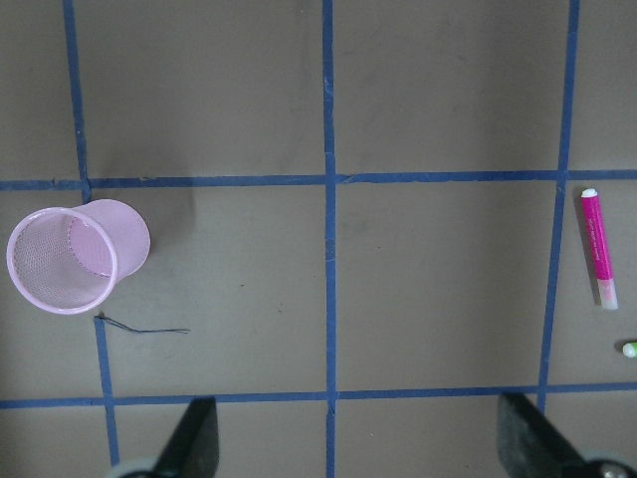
Query: To aim at the cup at (75, 257), where should the TCP go, across and up or down in inches? Format: JSON Count right and up as positive.
Result: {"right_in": -10.2, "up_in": 0.2}
Query: To aim at the pink pen at (599, 250), where should the TCP go, across and up or down in inches? Format: JSON Positive means right and up.
Result: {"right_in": 11.0, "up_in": 0.4}
Query: How much more must the gripper move forward for its fingers to be level with the pink pen at (599, 250) in inches? Format: JSON
Result: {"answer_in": 12.9}
